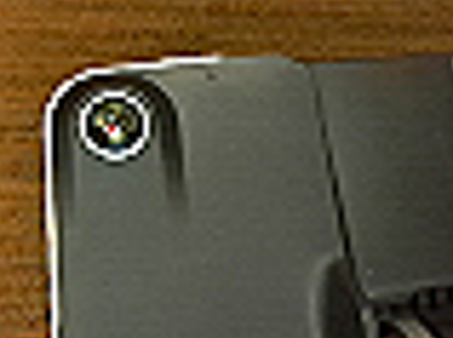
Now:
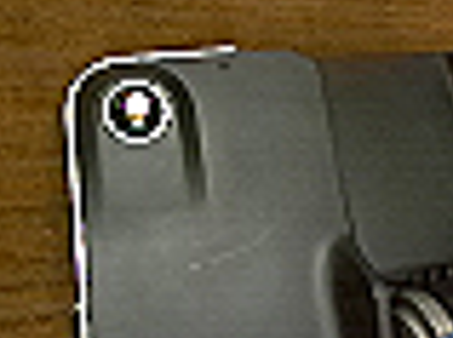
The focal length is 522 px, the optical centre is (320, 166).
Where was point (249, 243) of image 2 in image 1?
[232, 264]
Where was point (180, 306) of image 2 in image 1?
[157, 330]
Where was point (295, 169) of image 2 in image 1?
[284, 183]
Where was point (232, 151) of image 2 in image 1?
[216, 166]
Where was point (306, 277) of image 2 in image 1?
[293, 301]
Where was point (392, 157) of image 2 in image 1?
[396, 168]
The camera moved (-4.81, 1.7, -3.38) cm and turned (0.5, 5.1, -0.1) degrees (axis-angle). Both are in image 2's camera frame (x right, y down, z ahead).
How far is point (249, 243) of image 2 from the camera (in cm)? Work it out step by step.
In image 1: (232, 264)
Lens distortion: small
With the camera's turn undone = (232, 264) rotated by (-0.5, -5.1, 0.1) degrees = (183, 270)
Disparity in x = 183 - 249 = -66 px
Pixels from centre = 183 - 320 = -137 px
Depth = (focal length * move right - pixels from centre * move ahead) / disparity = (522 * (-4.81) - (-137) * (-3.38)) / (-66) = (-2510.82 - 463.06) / (-66) = -2973.88 / (-66) = 45.1 cm
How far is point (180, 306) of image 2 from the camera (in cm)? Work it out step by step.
In image 1: (157, 330)
Lens distortion: small
With the camera's turn undone = (157, 330) rotated by (-0.5, -5.1, 0.1) degrees = (104, 340)
Disparity in x = 104 - 180 = -76 px
Pixels from centre = 104 - 320 = -216 px
Depth = (focal length * move right - pixels from centre * move ahead) / disparity = (522 * (-4.81) - (-216) * (-3.38)) / (-76) = (-2510.82 - 730.08) / (-76) = -3240.9 / (-76) = 42.6 cm
